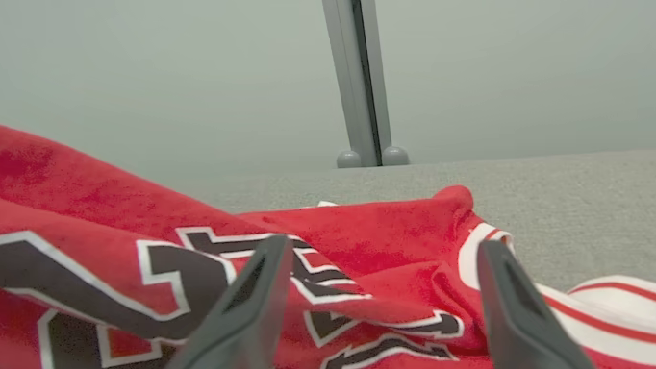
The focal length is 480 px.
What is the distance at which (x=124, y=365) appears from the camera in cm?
17.4

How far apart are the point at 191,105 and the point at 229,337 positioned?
71.7cm

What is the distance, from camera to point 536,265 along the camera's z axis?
0.259 metres

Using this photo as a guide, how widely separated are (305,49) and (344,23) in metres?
0.065

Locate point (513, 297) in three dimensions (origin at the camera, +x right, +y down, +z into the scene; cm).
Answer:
(3.4, 2.1, 8.3)

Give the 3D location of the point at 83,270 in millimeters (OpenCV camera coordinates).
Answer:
(-67, 24, 138)

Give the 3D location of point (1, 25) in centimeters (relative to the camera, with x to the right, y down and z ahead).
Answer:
(-47.7, -23.2, 76.3)

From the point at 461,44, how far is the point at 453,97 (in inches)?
2.84

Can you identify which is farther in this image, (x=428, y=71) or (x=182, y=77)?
(x=182, y=77)

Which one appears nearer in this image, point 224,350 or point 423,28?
point 224,350

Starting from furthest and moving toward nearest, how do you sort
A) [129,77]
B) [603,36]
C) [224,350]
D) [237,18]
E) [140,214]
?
[129,77]
[237,18]
[603,36]
[140,214]
[224,350]

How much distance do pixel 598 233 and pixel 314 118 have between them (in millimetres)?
500

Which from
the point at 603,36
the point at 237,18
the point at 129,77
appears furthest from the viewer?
the point at 129,77

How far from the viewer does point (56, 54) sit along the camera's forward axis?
76.7 centimetres

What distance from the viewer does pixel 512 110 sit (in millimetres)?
648

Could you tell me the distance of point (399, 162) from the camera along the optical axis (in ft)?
2.369

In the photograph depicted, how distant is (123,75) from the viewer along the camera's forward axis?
75.9 centimetres

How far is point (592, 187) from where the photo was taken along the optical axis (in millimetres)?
326

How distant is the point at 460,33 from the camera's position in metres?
0.616

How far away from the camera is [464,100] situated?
25.93 inches

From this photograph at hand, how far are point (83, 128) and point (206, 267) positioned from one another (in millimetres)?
772

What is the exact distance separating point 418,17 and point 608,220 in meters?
0.416
